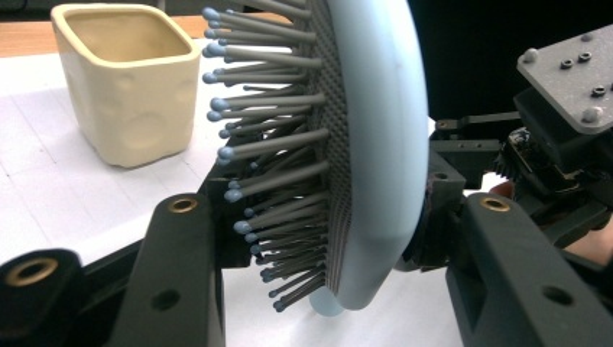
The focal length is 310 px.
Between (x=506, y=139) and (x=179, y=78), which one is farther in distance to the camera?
(x=179, y=78)

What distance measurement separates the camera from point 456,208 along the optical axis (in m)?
0.09

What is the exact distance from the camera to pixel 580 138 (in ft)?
0.46

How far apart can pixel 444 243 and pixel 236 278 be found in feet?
0.65

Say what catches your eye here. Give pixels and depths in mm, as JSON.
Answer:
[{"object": "grey bristles", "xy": [273, 145], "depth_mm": 75}]

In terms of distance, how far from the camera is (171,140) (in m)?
0.28

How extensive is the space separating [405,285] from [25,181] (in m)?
0.34

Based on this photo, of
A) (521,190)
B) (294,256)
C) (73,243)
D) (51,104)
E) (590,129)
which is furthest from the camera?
(51,104)

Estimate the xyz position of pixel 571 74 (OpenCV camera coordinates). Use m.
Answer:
(0.122, -0.046, 0.144)

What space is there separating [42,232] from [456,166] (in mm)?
292

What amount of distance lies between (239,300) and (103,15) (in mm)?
246

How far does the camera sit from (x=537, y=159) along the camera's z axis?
0.571 ft

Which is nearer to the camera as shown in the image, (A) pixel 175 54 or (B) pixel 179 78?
(B) pixel 179 78

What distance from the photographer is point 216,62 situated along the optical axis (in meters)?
0.43

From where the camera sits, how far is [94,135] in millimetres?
252

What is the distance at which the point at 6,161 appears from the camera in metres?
0.25

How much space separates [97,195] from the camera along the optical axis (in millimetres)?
255

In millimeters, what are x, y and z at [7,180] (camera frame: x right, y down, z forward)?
(-230, 5, 239)
